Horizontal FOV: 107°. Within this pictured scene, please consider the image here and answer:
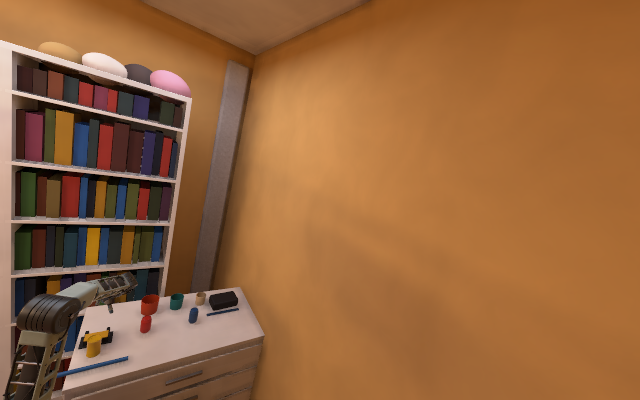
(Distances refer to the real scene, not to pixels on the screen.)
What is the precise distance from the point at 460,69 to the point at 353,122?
0.457 meters

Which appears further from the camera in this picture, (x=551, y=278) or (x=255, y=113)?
(x=255, y=113)

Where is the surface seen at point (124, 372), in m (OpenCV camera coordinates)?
(-0.950, 0.838, 1.165)

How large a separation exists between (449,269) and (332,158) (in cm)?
71.2

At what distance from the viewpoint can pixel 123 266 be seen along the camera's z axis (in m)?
1.602

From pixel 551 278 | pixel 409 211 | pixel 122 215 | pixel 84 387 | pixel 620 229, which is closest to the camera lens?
pixel 620 229

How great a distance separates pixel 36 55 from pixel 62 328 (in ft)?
4.111

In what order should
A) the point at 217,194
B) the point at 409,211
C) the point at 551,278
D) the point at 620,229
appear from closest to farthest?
1. the point at 620,229
2. the point at 551,278
3. the point at 409,211
4. the point at 217,194

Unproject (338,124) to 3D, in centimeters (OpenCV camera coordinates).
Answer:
(9.1, -37.2, 118.1)

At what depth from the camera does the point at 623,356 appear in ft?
1.489

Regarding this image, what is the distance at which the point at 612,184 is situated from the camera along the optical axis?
1.582 feet

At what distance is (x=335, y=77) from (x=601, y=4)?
913 mm

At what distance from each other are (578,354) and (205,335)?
1669 mm

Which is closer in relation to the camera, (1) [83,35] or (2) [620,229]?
(2) [620,229]

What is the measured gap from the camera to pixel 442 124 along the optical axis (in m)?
0.768

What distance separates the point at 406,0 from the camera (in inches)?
36.26

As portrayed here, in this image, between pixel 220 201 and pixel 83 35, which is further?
pixel 220 201

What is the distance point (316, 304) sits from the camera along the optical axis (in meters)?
1.197

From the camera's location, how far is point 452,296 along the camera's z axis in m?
0.701

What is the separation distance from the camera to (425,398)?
737mm

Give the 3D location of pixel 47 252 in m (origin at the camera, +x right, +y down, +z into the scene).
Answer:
(-1.590, 0.306, 1.399)

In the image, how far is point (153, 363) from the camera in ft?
4.071

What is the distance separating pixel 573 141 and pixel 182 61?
2.381 metres
